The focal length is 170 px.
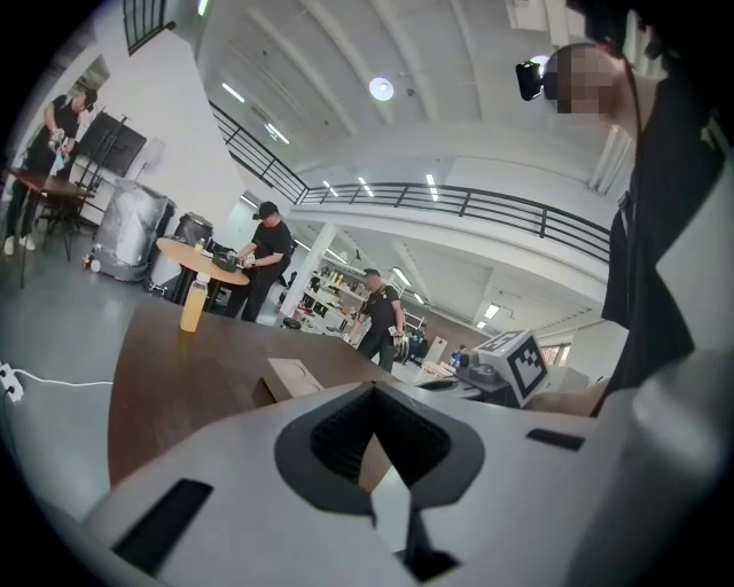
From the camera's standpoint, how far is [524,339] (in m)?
0.154

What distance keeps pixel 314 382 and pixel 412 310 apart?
18.212 ft

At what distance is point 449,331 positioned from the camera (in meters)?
5.099

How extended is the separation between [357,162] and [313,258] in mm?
3299

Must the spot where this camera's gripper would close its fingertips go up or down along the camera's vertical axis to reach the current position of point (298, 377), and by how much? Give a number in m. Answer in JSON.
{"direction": "down", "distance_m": 0.183}

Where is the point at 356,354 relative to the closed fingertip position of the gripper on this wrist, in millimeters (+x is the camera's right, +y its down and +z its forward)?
(-100, 345, 1011)

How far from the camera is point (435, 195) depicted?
109.80 inches

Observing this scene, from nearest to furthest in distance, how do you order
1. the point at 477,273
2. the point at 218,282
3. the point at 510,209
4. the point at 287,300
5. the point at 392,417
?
the point at 392,417 → the point at 218,282 → the point at 510,209 → the point at 477,273 → the point at 287,300

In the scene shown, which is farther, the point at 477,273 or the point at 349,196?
the point at 349,196

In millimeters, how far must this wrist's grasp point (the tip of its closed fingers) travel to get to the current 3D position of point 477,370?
145

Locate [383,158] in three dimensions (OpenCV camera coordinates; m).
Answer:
(0.363, -3.642, 3.912)

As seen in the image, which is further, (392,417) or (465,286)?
(465,286)

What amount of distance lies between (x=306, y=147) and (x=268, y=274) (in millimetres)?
5158

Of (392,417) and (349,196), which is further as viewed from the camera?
(349,196)

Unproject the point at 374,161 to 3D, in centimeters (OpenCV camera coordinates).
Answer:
(12.3, -370.1, 407.4)

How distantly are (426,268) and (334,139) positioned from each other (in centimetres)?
451.0

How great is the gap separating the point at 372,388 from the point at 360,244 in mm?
5001

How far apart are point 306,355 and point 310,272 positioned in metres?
3.099

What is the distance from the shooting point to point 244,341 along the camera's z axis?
56.2 cm

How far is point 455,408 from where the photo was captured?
6.9cm

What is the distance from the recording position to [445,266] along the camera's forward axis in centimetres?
345.0

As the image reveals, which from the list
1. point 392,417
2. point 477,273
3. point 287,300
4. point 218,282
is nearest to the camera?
point 392,417

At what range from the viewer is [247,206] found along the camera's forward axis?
13.223 ft

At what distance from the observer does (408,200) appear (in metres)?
3.027

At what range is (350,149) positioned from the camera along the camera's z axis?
405.5 centimetres

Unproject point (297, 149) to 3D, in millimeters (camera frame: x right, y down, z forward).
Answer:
(-2363, -4776, 4442)

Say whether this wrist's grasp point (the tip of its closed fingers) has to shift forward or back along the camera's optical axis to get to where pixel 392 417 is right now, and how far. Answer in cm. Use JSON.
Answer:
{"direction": "back", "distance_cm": 2.5}
